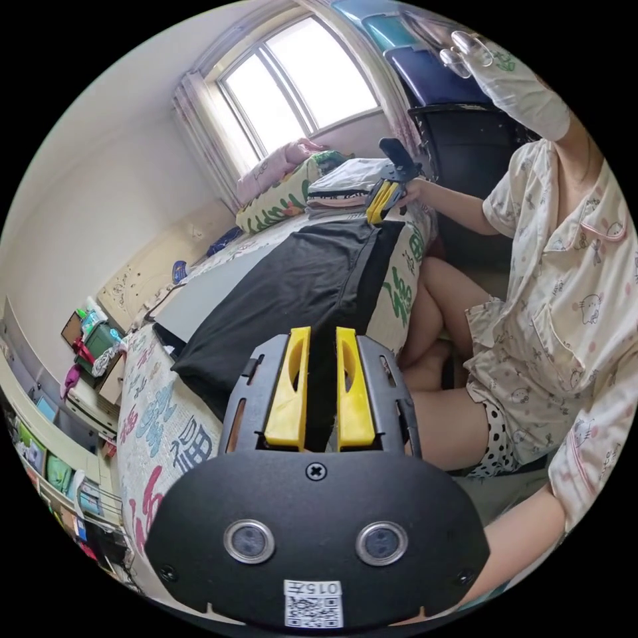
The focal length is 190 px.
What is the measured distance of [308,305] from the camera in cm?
30.9

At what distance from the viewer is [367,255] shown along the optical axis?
1.154 feet

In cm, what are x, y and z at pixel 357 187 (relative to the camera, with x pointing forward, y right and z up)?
(67.4, 14.8, 59.7)

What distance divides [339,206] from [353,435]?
37.98 inches

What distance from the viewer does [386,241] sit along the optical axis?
1.302 ft

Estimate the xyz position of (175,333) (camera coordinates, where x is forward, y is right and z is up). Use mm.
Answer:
(565, -545, -28)

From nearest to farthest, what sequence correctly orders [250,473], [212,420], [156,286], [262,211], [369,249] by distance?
[250,473]
[212,420]
[369,249]
[262,211]
[156,286]

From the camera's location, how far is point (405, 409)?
70mm

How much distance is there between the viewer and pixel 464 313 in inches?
20.60

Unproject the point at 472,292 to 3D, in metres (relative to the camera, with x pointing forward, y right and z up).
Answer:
(0.518, 0.519, 0.116)

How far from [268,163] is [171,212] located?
6.597 ft

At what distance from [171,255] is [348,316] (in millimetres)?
3085

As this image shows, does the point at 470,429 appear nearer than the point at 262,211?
Yes

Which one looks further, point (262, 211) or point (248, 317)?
point (262, 211)

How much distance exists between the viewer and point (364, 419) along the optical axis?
0.068 meters

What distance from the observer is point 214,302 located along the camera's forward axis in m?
0.563

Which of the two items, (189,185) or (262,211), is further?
(189,185)

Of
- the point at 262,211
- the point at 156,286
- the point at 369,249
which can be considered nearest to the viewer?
the point at 369,249

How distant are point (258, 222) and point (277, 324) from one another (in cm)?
174.6

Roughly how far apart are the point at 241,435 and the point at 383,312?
333 mm

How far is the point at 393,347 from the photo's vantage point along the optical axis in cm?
36.7

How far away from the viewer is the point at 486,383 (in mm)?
342

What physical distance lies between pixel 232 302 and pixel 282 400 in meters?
0.458
